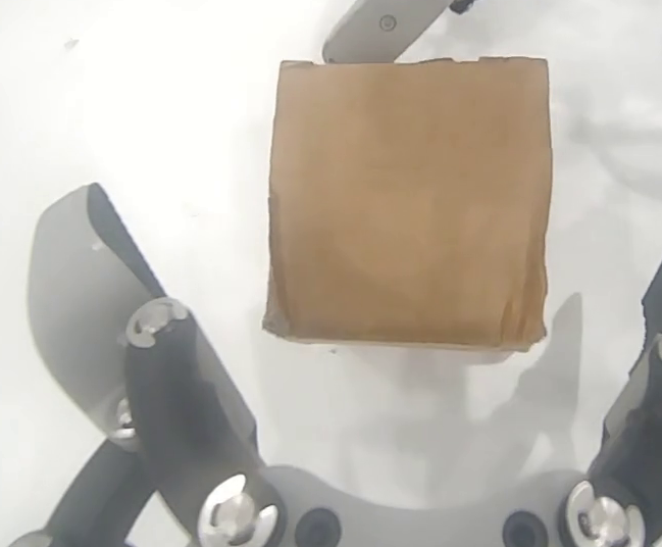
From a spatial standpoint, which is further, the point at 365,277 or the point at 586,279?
the point at 586,279

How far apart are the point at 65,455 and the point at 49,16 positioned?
0.798 ft

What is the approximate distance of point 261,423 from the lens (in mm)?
222

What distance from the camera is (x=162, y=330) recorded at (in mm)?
85

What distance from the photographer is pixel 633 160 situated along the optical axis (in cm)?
19.4

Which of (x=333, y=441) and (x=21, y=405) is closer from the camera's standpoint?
(x=333, y=441)

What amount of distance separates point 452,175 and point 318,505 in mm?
88

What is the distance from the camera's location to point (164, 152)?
0.851 feet

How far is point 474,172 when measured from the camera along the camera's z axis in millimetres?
125

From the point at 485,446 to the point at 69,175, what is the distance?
9.47 inches

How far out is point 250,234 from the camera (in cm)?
23.8

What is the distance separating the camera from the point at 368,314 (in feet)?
0.434

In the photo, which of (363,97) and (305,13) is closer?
(363,97)

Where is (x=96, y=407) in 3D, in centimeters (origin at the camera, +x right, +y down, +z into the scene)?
(-3.6, 2.0, 8.6)

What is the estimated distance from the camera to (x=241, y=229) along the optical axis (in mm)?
240

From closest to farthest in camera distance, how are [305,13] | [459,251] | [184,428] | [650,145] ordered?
[184,428] → [459,251] → [650,145] → [305,13]

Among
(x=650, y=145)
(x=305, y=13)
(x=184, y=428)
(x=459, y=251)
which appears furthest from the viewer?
(x=305, y=13)

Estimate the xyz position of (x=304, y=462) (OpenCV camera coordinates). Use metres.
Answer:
(-0.010, 0.075, 0.214)

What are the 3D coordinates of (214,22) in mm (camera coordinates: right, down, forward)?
(-66, -138, 267)

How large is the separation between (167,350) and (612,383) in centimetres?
17.3

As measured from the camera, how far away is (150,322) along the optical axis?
3.37 inches

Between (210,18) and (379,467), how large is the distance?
0.797 feet

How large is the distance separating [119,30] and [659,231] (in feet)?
0.996
